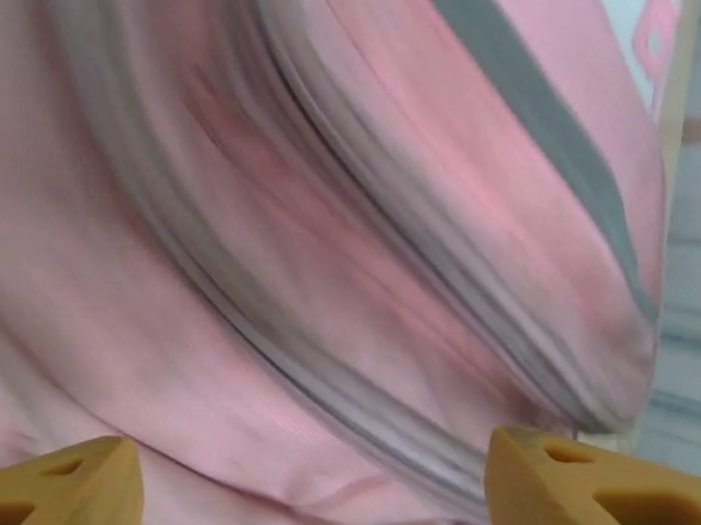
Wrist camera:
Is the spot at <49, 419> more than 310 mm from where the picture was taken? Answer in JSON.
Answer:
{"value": false}
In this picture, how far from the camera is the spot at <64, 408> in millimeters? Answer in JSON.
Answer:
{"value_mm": 158}
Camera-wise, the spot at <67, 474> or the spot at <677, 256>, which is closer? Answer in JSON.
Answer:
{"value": "spot at <67, 474>"}
